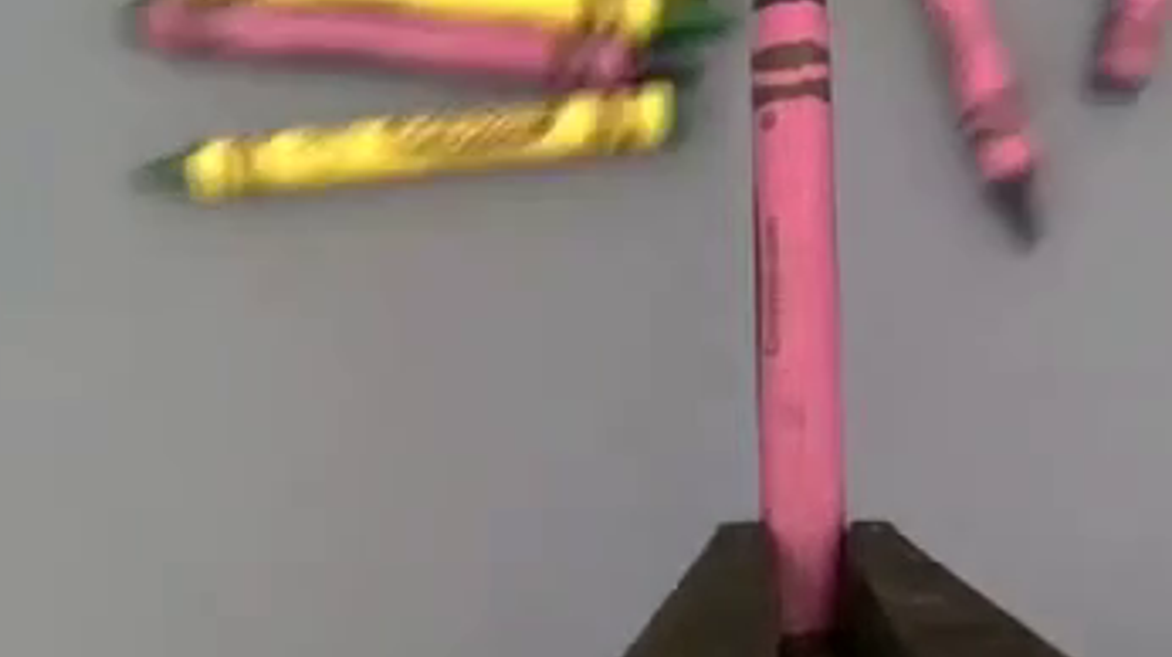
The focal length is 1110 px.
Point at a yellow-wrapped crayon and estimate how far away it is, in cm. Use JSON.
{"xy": [594, 123], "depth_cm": 17.6}
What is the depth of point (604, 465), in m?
0.190
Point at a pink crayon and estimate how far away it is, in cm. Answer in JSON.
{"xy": [790, 45], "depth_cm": 11.0}
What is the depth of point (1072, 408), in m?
0.186
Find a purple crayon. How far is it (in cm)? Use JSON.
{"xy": [211, 28], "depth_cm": 17.6}
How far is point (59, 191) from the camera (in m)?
0.187
